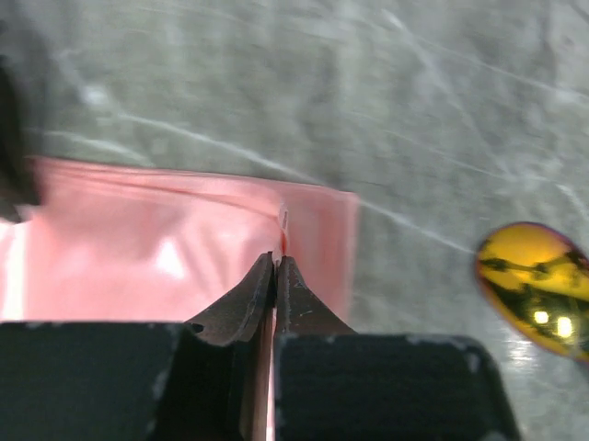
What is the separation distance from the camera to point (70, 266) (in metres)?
0.219

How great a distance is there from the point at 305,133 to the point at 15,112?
0.155 metres

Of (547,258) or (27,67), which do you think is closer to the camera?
(547,258)

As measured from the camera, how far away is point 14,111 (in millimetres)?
189

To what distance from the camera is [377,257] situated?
169mm

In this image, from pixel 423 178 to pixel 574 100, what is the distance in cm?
6.5

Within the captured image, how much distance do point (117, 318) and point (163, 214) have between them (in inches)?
2.73

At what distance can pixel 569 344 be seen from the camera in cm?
14.4

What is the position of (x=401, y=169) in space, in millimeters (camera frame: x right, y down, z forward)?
(50, -24, 165)

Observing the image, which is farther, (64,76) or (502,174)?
(64,76)

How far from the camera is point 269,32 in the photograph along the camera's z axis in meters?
0.179

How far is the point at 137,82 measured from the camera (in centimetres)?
20.1

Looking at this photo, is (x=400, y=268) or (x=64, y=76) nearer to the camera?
(x=400, y=268)

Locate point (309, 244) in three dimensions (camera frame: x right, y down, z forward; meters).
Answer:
(0.008, 0.011, 0.177)

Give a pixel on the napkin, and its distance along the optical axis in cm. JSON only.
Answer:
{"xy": [138, 248], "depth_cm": 20.5}

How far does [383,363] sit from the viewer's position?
1.25 inches

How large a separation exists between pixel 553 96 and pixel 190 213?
17.7 centimetres

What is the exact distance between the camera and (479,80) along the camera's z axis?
0.505ft
